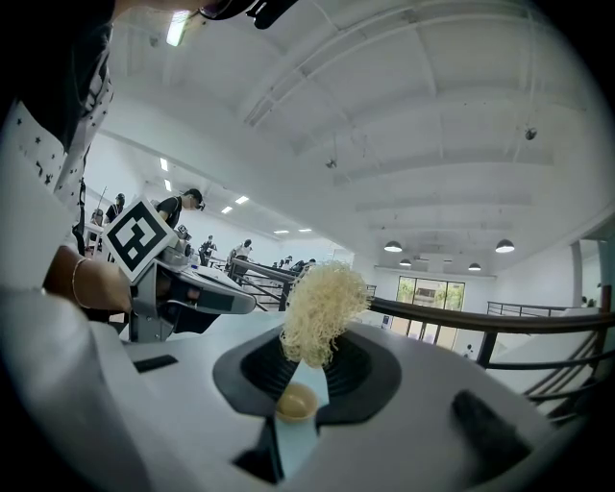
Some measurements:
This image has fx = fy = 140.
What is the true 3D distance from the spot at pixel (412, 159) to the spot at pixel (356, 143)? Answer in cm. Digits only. 136
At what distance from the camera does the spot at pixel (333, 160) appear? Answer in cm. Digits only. 230
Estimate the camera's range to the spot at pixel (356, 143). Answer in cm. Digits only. 261
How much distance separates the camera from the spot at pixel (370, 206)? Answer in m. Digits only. 4.68
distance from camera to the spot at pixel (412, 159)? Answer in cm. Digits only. 260
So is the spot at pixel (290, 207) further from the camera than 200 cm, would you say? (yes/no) yes
